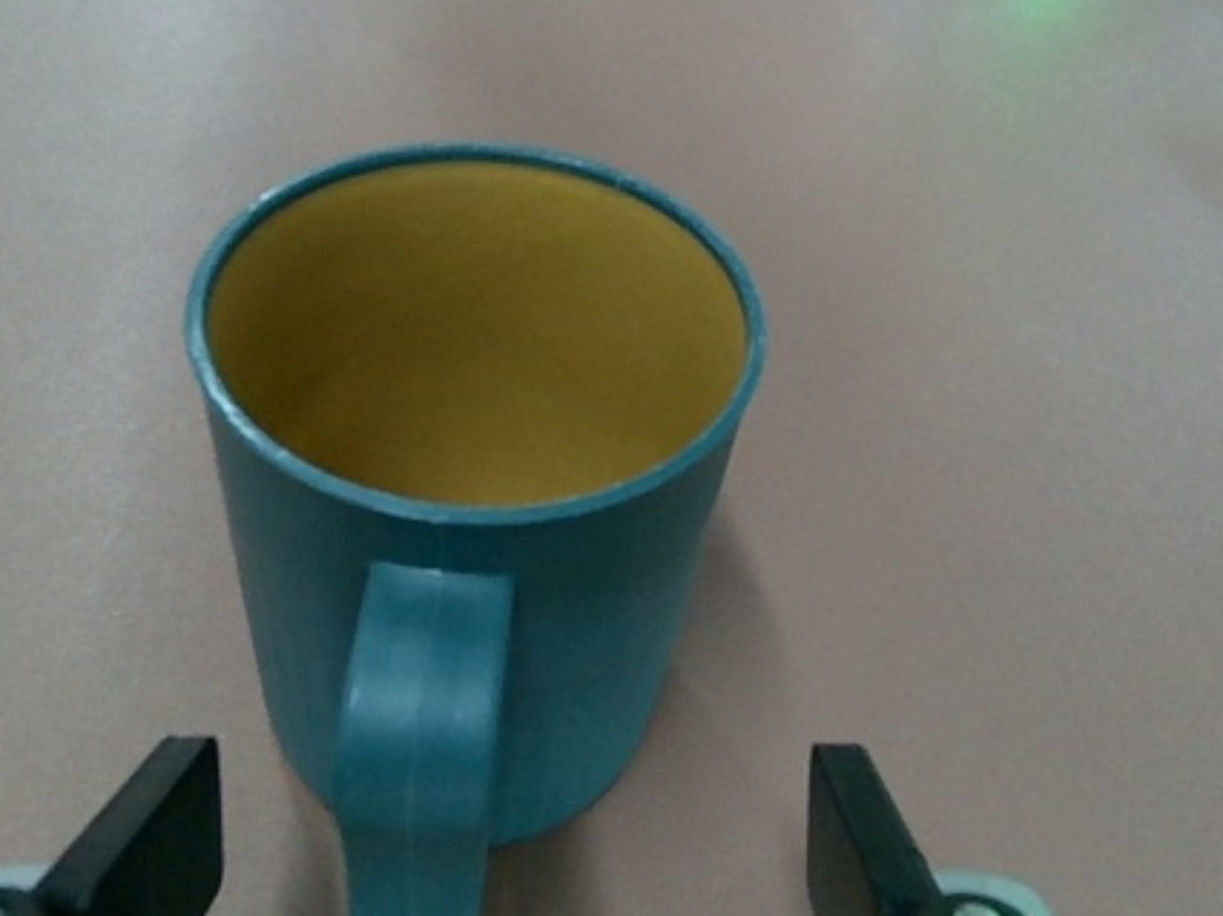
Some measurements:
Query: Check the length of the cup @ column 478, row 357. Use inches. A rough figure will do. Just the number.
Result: 5
